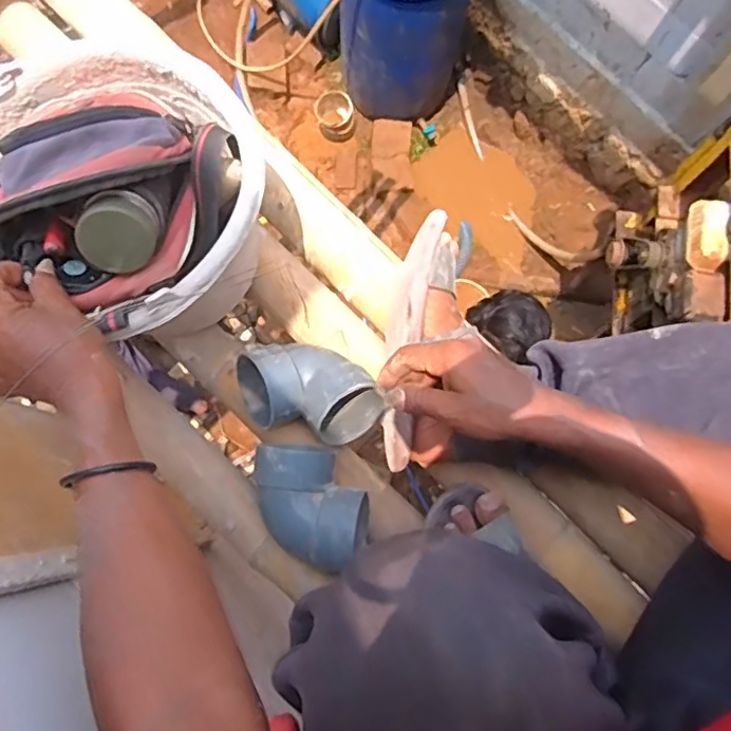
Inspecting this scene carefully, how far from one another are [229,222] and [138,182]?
0.08 metres

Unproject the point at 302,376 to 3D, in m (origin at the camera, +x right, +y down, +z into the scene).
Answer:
(-0.063, 0.011, 0.637)

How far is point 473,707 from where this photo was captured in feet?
0.73

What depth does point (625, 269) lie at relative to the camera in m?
2.22

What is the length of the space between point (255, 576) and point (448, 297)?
1.117 ft

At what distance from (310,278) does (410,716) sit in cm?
55.6

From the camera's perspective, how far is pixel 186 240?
1.713 feet

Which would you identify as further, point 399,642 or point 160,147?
point 160,147

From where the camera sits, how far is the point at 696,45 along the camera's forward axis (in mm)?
2364

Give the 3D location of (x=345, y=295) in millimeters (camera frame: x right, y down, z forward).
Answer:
(-22, -79, 718)

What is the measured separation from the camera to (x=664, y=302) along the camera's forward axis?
6.474ft

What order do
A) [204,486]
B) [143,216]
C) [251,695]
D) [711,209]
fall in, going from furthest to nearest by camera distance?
[711,209], [204,486], [143,216], [251,695]

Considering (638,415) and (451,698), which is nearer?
(451,698)

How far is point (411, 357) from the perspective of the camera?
491mm

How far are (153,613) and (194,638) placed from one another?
0.03 metres

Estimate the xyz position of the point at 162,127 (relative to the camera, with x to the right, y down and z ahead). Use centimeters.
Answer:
(-15.8, -18.5, 49.5)

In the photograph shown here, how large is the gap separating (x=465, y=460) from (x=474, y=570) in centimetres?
40.7

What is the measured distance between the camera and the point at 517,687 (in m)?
0.23

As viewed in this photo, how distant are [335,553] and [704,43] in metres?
2.55

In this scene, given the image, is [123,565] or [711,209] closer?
[123,565]

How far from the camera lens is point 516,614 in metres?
0.25

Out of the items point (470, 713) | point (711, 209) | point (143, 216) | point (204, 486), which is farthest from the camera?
point (711, 209)

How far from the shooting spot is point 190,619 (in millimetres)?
354
